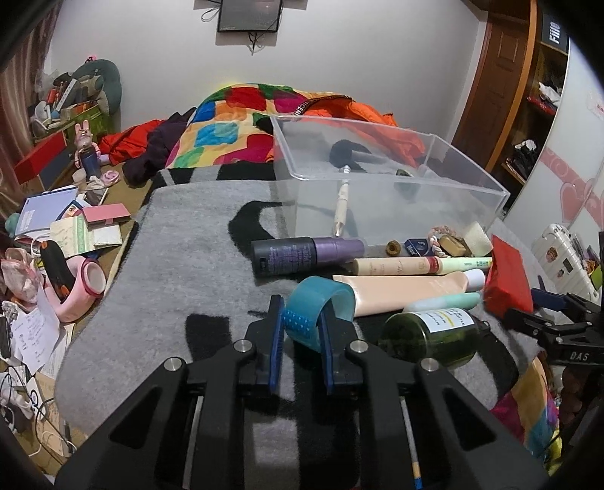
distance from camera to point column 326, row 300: 10 centimetres
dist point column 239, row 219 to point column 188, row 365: 16 centimetres
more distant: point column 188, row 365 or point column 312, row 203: point column 312, row 203
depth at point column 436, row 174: 31 centimetres
